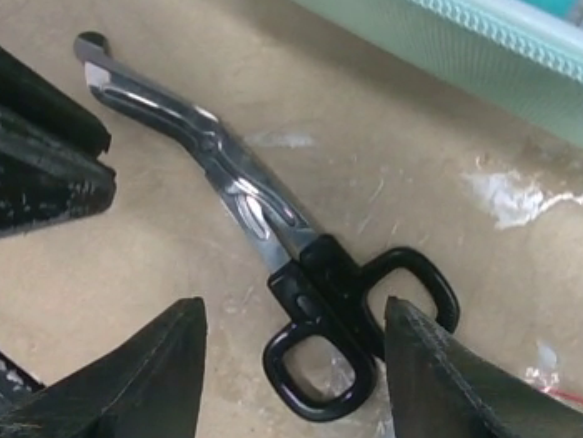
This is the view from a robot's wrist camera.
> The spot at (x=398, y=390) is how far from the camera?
12.5 cm
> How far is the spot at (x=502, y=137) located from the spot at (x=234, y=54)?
8.3 cm
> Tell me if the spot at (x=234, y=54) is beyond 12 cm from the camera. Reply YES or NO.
YES
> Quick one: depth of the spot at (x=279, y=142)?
20.0 cm
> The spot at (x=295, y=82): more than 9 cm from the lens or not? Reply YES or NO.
YES
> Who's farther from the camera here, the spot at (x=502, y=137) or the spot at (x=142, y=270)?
the spot at (x=142, y=270)
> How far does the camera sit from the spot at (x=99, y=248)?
21.9 cm
